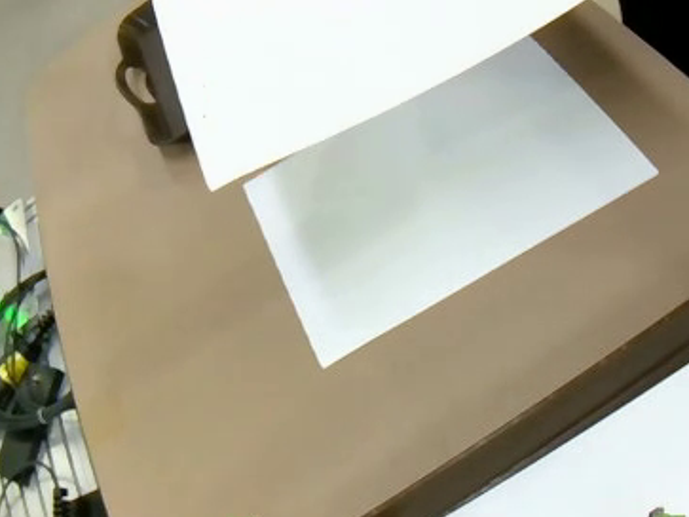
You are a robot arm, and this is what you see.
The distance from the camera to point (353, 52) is 442 millimeters.
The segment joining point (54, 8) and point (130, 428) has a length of 3186 millimeters.
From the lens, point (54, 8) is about 3097 millimeters away.
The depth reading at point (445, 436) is 446 millimeters.
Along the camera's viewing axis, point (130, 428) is 547 millimeters out.
